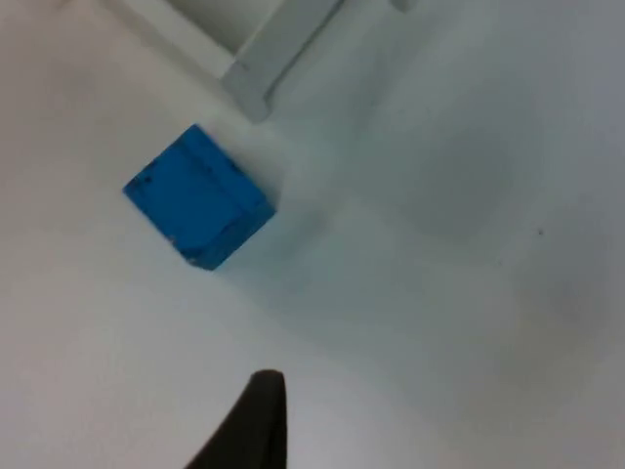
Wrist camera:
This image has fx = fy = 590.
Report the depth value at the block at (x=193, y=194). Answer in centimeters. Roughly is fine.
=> roughly 28 centimetres
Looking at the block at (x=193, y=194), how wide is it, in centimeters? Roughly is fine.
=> roughly 6 centimetres
